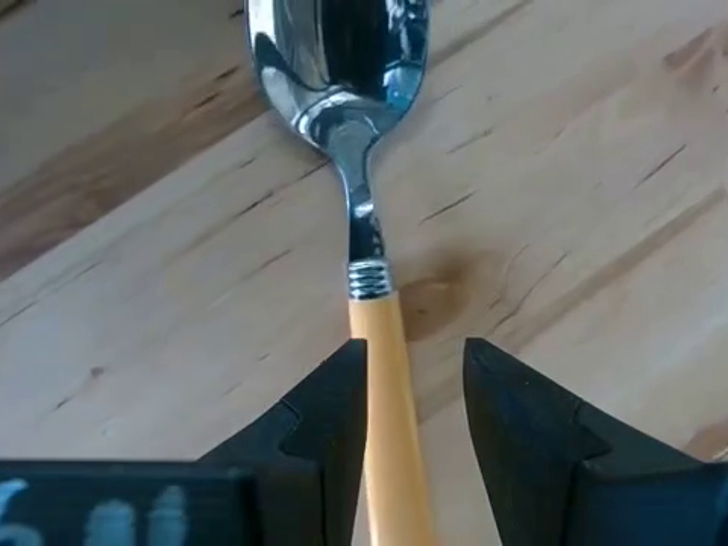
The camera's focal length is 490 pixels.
* **spoon position in the image:** (372, 288)
* **camera-to-spot at pixel (208, 384) distance:** 13.3 cm
* **point-to-point distance the spot at pixel (166, 50)–the spot at pixel (627, 520):** 12.5 cm
